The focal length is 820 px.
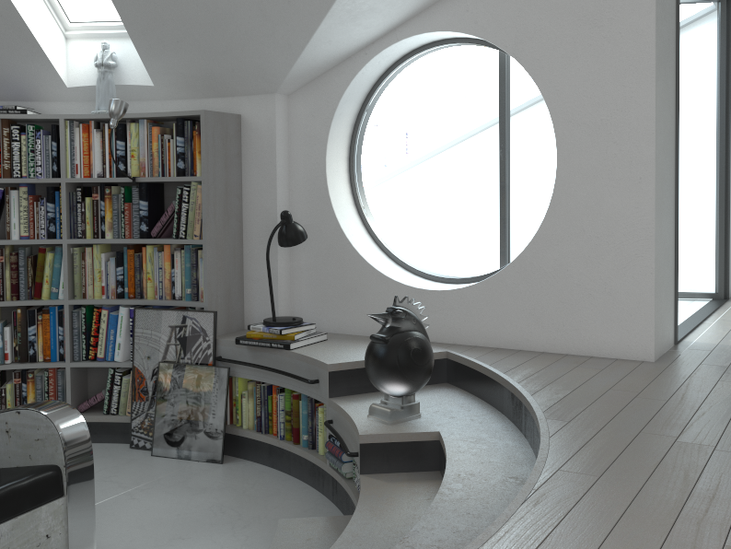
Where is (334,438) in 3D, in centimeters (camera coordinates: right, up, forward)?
(-15, -81, 412)

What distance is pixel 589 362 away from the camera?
4079 mm

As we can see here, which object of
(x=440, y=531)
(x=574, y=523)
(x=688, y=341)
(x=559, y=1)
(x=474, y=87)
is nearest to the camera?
(x=574, y=523)

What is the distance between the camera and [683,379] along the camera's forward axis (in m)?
3.69

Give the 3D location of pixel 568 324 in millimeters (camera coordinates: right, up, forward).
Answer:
(1070, -264, 4278)

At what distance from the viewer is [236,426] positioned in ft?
16.3

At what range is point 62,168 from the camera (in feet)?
16.8

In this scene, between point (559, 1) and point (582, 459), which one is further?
point (559, 1)

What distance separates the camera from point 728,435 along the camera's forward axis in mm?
2836

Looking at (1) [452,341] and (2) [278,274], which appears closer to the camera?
(1) [452,341]

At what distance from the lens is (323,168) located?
197 inches

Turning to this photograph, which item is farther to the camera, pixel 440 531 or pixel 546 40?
pixel 546 40

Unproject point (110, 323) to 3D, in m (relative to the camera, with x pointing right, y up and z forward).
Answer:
(-1.59, -0.30, 5.20)

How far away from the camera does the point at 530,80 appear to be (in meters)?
51.0

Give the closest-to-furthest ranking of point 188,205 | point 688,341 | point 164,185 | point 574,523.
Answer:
point 574,523, point 688,341, point 188,205, point 164,185

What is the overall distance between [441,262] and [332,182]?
20141 mm

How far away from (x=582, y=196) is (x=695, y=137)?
24850 mm

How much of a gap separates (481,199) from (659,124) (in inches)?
818

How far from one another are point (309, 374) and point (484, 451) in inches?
52.9

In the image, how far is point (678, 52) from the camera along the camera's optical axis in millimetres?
4343

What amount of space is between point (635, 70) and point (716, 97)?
80.6 ft

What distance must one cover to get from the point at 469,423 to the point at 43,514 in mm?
1796

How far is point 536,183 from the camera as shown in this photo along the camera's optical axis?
134 ft
